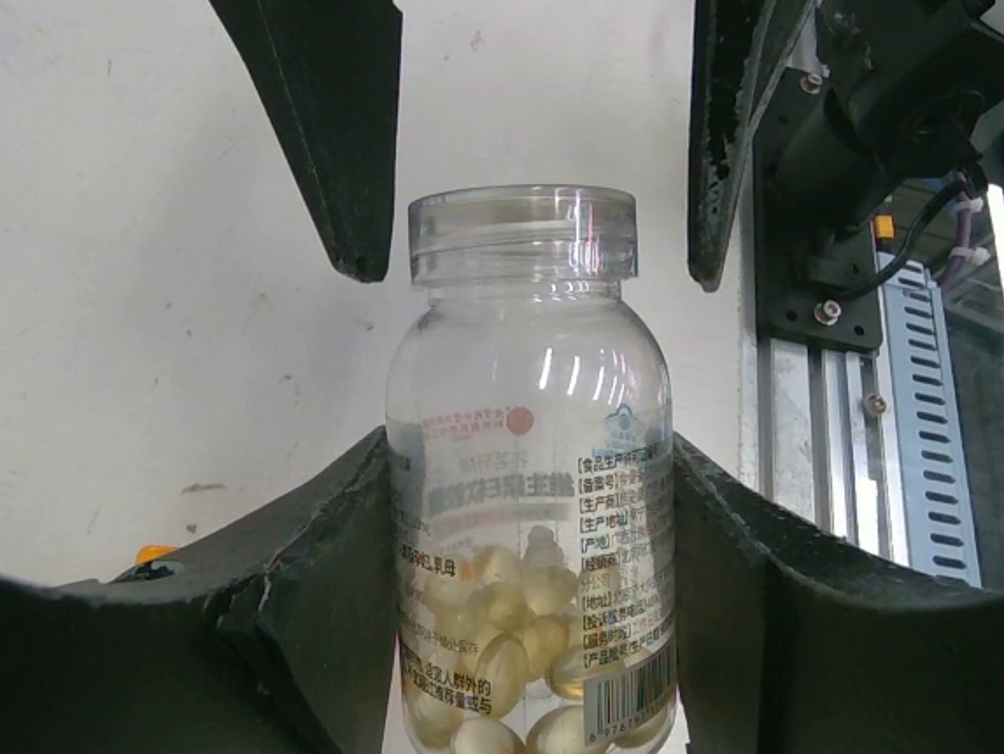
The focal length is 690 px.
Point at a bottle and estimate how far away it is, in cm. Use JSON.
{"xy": [528, 386], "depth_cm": 10.3}
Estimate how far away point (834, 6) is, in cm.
31.3
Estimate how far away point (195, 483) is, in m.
0.28
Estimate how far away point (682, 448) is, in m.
0.13
